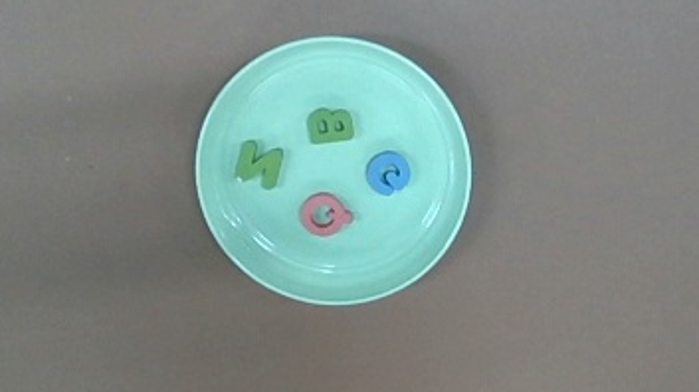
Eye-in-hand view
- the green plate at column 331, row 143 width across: 19.7 centimeters.
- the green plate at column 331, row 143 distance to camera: 56.6 centimeters.
